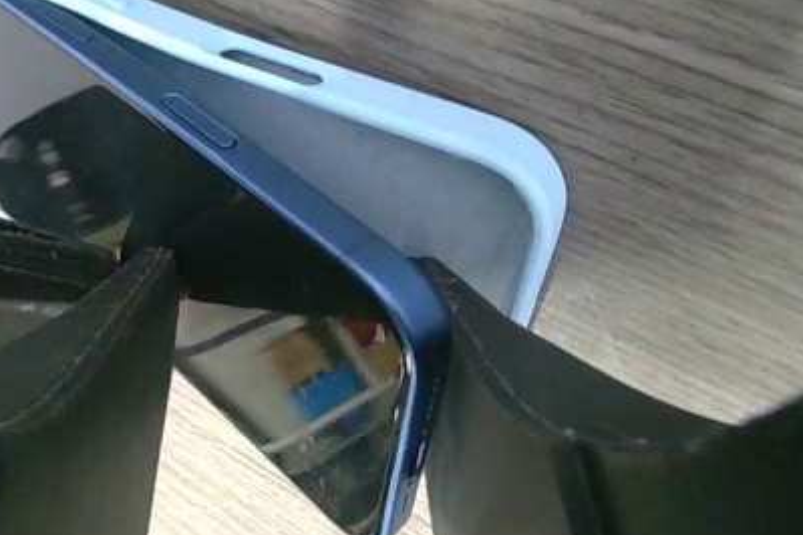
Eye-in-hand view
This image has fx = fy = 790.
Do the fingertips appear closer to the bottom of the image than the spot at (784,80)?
Yes.
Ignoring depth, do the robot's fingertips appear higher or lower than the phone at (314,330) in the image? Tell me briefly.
The robot's fingertips are higher in the image.
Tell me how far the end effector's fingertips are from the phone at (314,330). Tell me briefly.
The Euclidean distance from the gripper fingertips to the phone at (314,330) is 2.6 centimetres.
